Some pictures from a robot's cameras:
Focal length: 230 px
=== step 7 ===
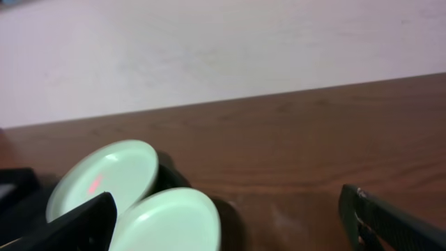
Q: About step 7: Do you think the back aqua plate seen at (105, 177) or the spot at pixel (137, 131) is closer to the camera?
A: the back aqua plate seen at (105, 177)
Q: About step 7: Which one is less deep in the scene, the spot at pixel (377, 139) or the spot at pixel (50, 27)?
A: the spot at pixel (377, 139)
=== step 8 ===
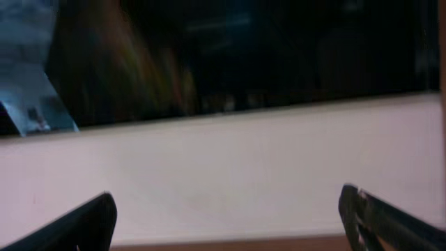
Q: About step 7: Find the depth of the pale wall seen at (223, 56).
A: 55 cm
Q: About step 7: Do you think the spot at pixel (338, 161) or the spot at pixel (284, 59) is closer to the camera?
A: the spot at pixel (338, 161)
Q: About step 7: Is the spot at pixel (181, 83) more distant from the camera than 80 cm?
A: no
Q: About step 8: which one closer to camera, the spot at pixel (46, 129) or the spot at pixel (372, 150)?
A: the spot at pixel (372, 150)
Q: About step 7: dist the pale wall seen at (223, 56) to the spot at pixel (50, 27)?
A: 48 cm
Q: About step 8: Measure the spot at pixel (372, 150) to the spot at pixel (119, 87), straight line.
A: 74 cm
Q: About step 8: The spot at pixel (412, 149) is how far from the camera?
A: 61 cm
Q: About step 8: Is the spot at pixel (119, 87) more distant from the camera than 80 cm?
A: no
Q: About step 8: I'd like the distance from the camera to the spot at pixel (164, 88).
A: 65 cm
